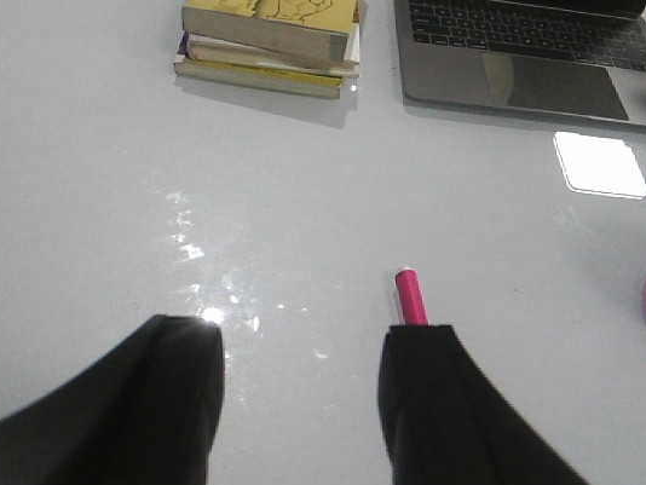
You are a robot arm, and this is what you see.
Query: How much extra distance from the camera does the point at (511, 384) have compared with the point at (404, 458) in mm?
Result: 308 millimeters
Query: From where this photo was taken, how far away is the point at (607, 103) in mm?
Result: 590 millimeters
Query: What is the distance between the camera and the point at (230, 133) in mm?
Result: 504 millimeters
